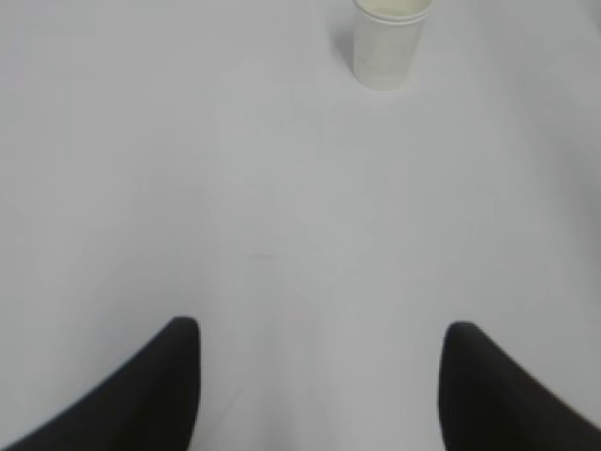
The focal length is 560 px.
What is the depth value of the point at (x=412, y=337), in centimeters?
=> Approximately 37.3 centimeters
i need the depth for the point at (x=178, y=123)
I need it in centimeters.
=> Approximately 48.6 centimeters
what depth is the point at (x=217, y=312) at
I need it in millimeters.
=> Approximately 380 millimeters
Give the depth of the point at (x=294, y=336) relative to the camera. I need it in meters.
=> Approximately 0.372 meters
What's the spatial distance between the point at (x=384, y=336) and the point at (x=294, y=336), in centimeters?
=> Approximately 5.9 centimeters
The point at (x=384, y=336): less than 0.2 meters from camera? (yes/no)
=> No
